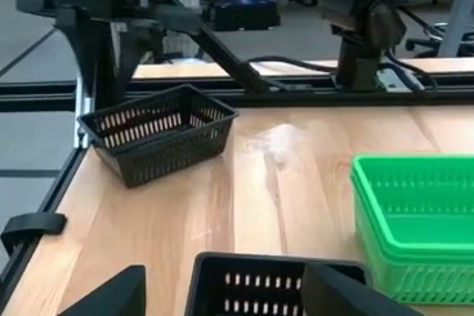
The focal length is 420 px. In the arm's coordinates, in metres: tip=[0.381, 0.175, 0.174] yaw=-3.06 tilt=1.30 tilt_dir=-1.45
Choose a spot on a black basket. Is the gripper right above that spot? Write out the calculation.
Black basket: at (146, 124)
Where the gripper would land: below the picture
Error right in the picture ≈ -0.075 m
Error up in the picture ≈ 0.410 m
Picture right, in the arm's axes = (cos(yaw), sin(yaw)) = (cos(-3.06), sin(-3.06)) = (-0.997, -0.082)
Picture up, in the arm's axes = (-sin(yaw), cos(yaw)) = (0.082, -0.997)
Move = error right × picture right + error up × picture up = -0.075 × (-0.997, -0.082) + 0.410 × (0.082, -0.997) = (0.108, -0.403) m
New position = tip + move = (0.381, 0.175) + (0.108, -0.403) = (0.489, -0.228) m
Length of the move = √(0.108² + (-0.403)²) = 0.417 m
Lined up (within 0.02 m)? 0.417 ≥ 0.02, so no
